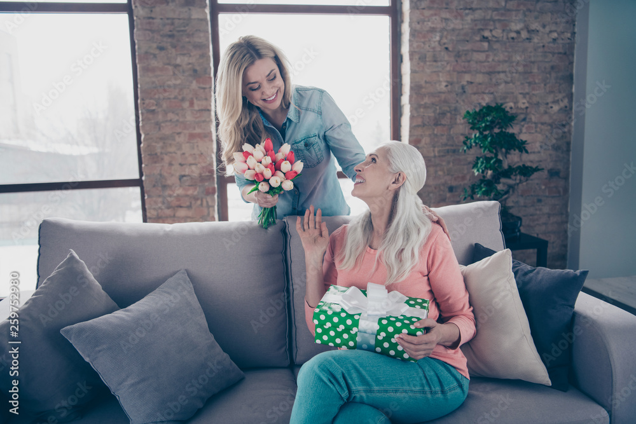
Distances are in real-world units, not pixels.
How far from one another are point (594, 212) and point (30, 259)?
455 cm

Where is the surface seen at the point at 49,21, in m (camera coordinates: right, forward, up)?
(-1.99, 2.94, 1.42)

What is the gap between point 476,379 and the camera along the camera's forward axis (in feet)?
4.57

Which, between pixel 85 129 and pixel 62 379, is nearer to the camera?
pixel 62 379

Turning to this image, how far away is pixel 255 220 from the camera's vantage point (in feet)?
5.66

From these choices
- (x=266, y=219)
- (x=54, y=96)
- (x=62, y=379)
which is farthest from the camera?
(x=54, y=96)

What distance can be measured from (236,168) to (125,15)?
2335mm

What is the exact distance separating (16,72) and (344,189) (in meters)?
2.65

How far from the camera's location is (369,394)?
112 centimetres

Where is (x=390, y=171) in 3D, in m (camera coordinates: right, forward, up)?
(0.25, 1.38, 0.14)

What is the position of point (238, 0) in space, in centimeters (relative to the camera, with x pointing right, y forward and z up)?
(-62, 308, 164)

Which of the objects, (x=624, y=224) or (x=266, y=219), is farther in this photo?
(x=624, y=224)

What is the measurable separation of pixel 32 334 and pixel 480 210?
1.74 metres

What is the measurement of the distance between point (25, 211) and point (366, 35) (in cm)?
301

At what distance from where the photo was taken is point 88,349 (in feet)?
3.77

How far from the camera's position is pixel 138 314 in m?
1.27

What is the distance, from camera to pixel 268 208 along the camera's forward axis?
5.35 feet

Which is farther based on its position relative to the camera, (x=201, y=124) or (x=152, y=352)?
(x=201, y=124)

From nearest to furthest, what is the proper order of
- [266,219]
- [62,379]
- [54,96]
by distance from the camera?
1. [62,379]
2. [266,219]
3. [54,96]

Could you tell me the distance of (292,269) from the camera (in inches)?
63.7

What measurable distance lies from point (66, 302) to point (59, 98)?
238 cm

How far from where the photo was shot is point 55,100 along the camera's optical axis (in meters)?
2.98

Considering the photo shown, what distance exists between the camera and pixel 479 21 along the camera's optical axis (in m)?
3.14
